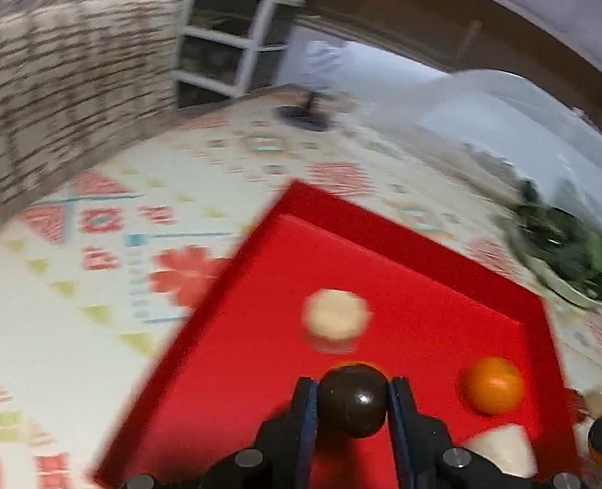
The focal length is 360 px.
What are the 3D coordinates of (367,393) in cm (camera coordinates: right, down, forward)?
(2.0, 4.7, 10.6)

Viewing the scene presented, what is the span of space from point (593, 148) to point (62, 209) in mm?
721

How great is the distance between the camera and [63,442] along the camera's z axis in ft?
0.39

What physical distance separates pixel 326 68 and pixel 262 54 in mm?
1024

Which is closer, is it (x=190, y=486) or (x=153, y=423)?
(x=190, y=486)

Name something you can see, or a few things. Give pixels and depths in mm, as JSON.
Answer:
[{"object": "dark round fruit", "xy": [353, 414], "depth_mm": 104}, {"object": "red tray", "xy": [414, 271], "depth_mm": 278}]

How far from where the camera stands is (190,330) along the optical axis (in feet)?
0.54

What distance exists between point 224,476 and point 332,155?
38.5cm

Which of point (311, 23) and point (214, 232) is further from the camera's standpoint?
point (311, 23)

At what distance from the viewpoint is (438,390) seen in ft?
0.64

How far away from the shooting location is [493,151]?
0.52 m

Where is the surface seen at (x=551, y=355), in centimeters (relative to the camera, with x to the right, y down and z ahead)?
(18.4, 7.8, 21.1)

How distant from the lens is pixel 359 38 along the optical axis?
1349 millimetres

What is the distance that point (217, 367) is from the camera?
172mm

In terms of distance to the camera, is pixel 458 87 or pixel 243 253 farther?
pixel 458 87

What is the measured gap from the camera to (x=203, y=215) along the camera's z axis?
0.27m

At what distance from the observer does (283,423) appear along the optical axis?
0.09m

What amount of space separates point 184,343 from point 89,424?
0.204ft
